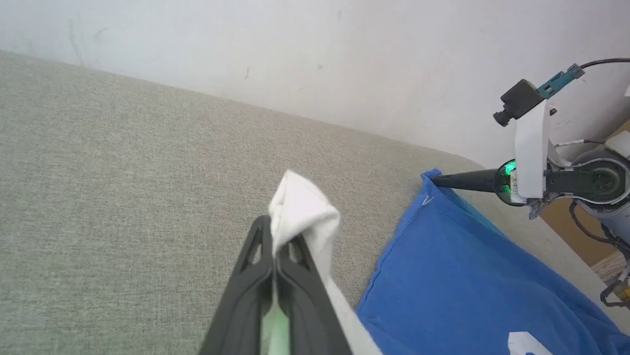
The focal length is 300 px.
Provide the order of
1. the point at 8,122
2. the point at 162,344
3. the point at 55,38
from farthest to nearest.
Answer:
1. the point at 55,38
2. the point at 8,122
3. the point at 162,344

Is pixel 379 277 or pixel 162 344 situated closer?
pixel 162 344

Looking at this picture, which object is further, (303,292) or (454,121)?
(454,121)

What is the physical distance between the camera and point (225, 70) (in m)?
0.532

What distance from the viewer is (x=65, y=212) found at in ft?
0.566

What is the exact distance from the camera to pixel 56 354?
122 millimetres

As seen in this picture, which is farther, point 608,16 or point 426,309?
point 608,16

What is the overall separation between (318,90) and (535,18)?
0.458 metres

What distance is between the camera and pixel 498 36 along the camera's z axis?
0.649 m

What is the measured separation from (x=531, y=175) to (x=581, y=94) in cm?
74.9

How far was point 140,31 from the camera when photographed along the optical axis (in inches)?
17.83

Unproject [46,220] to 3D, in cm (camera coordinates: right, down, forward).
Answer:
(-16.2, 2.5, 16.4)

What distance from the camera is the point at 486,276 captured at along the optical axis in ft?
1.040

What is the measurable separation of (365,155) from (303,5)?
0.270m

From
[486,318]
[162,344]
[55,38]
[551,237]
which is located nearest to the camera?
[162,344]

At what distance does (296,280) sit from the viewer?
2.84 inches

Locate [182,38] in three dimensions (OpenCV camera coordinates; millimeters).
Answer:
(-211, -222, 477)

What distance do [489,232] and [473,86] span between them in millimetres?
454

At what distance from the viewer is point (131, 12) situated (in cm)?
43.3

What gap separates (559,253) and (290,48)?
0.548 metres

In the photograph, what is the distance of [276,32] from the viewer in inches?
20.32

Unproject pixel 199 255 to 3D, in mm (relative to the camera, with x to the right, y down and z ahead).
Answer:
(-77, 52, 192)

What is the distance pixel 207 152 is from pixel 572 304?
0.428m
